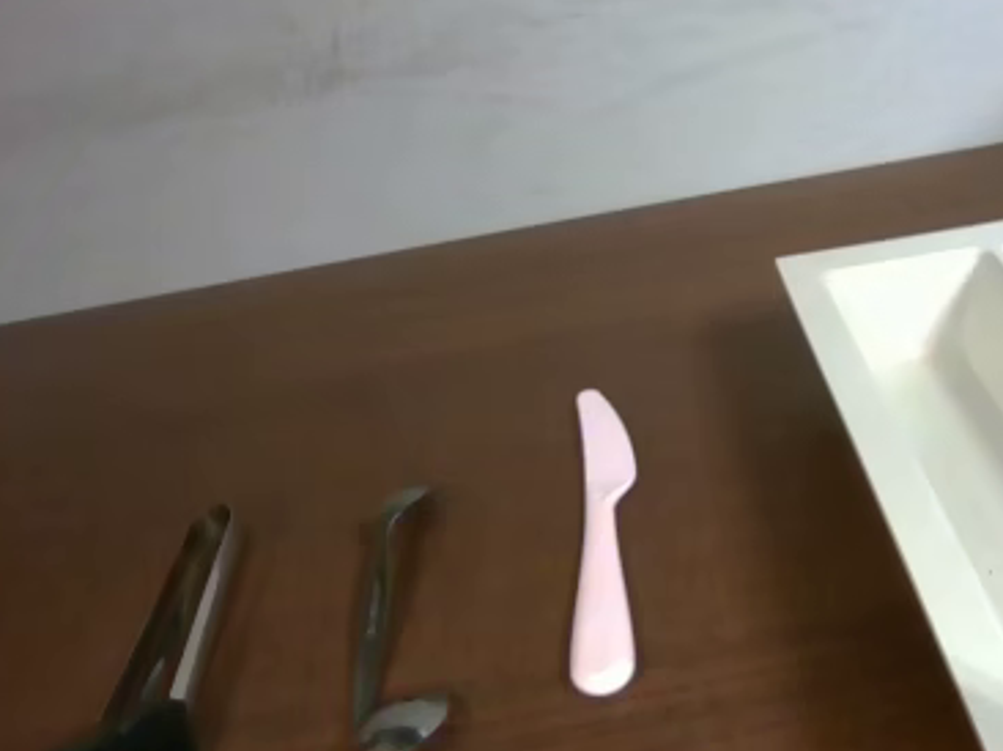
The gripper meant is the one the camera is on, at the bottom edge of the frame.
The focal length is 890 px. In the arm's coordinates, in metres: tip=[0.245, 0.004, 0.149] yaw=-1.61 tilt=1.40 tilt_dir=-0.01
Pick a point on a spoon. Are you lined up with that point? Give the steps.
Spoon: at (406, 722)
Going straight down, the gripper lands: below the picture
Gap right in the picture ≈ -0.098 m
Gap up in the picture ≈ 0.121 m
Picture right, in the arm's axes = (cos(yaw), sin(yaw)) = (cos(-1.61), sin(-1.61)) = (-0.039, -0.999)
Picture up, in the arm's axes = (-sin(yaw), cos(yaw)) = (0.999, -0.039)
Move = gap right × picture right + gap up × picture up = -0.098 × (-0.039, -0.999) + 0.121 × (0.999, -0.039) = (0.125, 0.093) m
New position = tip + move = (0.245, 0.004) + (0.125, 0.093) = (0.370, 0.097) m
Distance to move = √(0.125² + 0.093²) = 0.156 m
Lined up (within 0.02 m)? 0.156 ≥ 0.02, so no
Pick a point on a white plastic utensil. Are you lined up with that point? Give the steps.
White plastic utensil: at (601, 656)
Going straight down, the gripper lands: below the picture
Gap right in the picture ≈ -0.034 m
Gap up in the picture ≈ 0.142 m
Picture right, in the arm's axes = (cos(yaw), sin(yaw)) = (cos(-1.61), sin(-1.61)) = (-0.039, -0.999)
Picture up, in the arm's axes = (-sin(yaw), cos(yaw)) = (0.999, -0.039)
Move = gap right × picture right + gap up × picture up = -0.034 × (-0.039, -0.999) + 0.142 × (0.999, -0.039) = (0.143, 0.028) m
New position = tip + move = (0.245, 0.004) + (0.143, 0.028) = (0.388, 0.032) m
Distance to move = √(0.143² + 0.028²) = 0.146 m
Lined up (within 0.02 m)? 0.146 ≥ 0.02, so no
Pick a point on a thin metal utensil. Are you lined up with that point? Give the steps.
Thin metal utensil: at (382, 587)
Going straight down, the gripper lands: below the picture
Gap right in the picture ≈ -0.122 m
Gap up in the picture ≈ 0.186 m
Picture right, in the arm's axes = (cos(yaw), sin(yaw)) = (cos(-1.61), sin(-1.61)) = (-0.039, -0.999)
Picture up, in the arm's axes = (-sin(yaw), cos(yaw)) = (0.999, -0.039)
Move = gap right × picture right + gap up × picture up = -0.122 × (-0.039, -0.999) + 0.186 × (0.999, -0.039) = (0.191, 0.115) m
New position = tip + move = (0.245, 0.004) + (0.191, 0.115) = (0.436, 0.119) m
Distance to move = √(0.191² + 0.115²) = 0.223 m
Lined up (within 0.02 m)? 0.223 ≥ 0.02, so no
